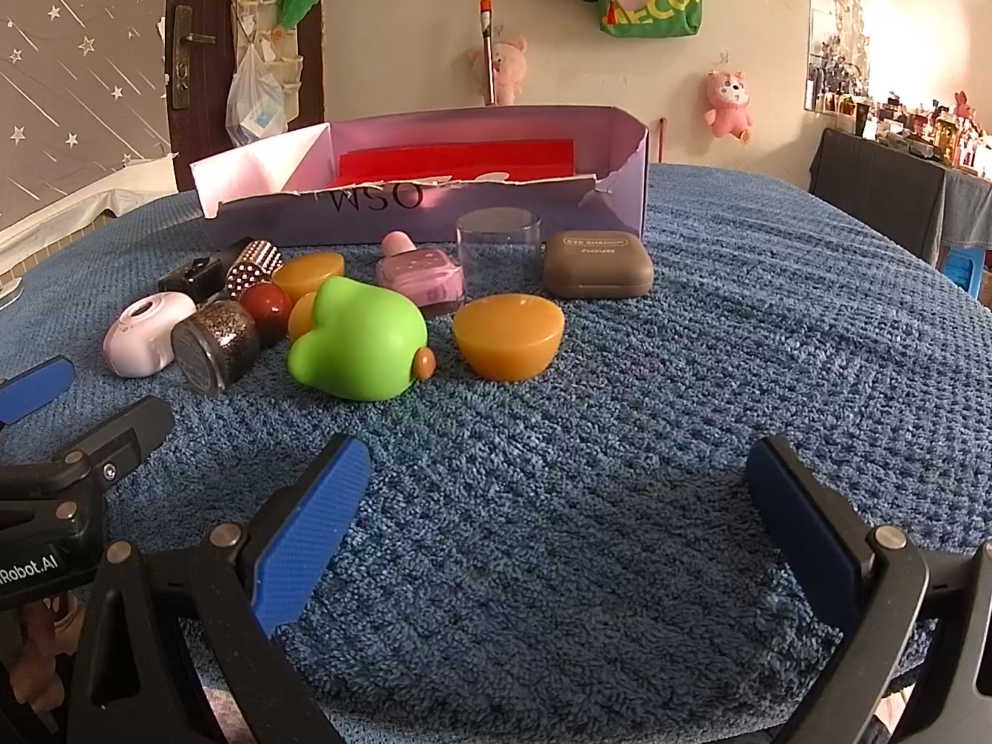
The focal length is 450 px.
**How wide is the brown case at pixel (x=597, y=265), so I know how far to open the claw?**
about 4.8 cm

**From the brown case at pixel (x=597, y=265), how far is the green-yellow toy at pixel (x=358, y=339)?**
about 10.7 cm

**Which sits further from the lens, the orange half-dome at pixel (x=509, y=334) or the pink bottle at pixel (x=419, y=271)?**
the pink bottle

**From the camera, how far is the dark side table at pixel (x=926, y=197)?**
about 87.0 cm

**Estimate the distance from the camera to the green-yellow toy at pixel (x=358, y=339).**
about 12.1 cm

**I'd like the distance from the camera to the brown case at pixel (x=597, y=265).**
about 19.3 cm

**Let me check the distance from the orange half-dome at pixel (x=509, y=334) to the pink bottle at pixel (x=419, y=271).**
about 6.2 cm

